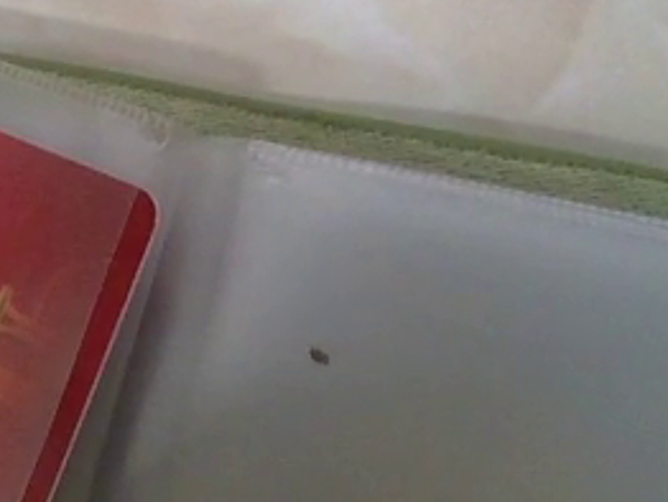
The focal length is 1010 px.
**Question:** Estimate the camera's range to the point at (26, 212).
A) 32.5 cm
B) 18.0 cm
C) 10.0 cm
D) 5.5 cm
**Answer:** C

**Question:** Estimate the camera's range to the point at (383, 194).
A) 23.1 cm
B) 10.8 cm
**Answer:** B

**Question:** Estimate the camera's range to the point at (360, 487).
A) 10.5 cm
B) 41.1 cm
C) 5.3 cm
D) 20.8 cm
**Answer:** A

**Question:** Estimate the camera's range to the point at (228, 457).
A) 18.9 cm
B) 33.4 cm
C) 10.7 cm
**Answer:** C

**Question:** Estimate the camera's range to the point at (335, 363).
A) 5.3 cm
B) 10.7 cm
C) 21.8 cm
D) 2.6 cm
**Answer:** B

